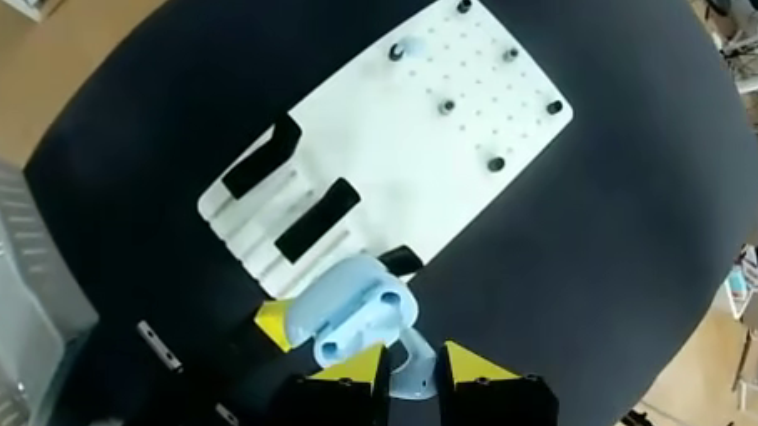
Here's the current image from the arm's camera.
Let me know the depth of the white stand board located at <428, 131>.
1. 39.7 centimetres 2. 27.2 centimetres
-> 2. 27.2 centimetres
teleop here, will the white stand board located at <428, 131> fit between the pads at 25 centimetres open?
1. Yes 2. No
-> 1. Yes
